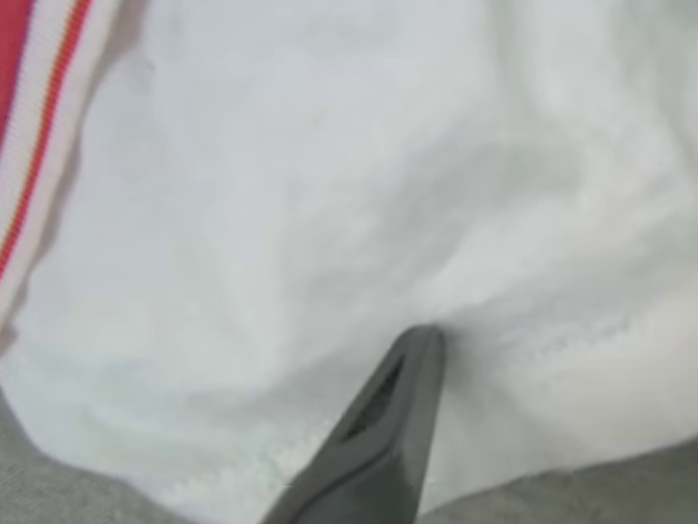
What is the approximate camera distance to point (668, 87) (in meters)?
0.080

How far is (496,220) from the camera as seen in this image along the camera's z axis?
0.298ft

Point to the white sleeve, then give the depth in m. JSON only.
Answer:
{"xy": [373, 159], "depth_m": 0.095}

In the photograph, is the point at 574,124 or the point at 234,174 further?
the point at 234,174

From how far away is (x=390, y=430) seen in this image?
0.278ft

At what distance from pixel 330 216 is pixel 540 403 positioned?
1.51 inches

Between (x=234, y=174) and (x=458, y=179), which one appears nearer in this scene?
(x=458, y=179)

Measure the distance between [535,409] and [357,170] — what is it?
0.132 ft

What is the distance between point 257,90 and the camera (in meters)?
0.110

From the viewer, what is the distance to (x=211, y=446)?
11.7cm

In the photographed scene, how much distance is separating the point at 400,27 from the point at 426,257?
30 mm

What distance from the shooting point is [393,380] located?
0.313 feet

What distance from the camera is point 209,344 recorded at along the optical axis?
0.115 meters

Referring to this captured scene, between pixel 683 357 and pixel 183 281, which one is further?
pixel 183 281

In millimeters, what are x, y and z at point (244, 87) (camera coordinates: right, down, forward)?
(-14, -25, 111)

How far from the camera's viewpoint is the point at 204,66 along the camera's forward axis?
0.116 m

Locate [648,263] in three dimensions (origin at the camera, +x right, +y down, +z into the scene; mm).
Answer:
(36, 0, 81)
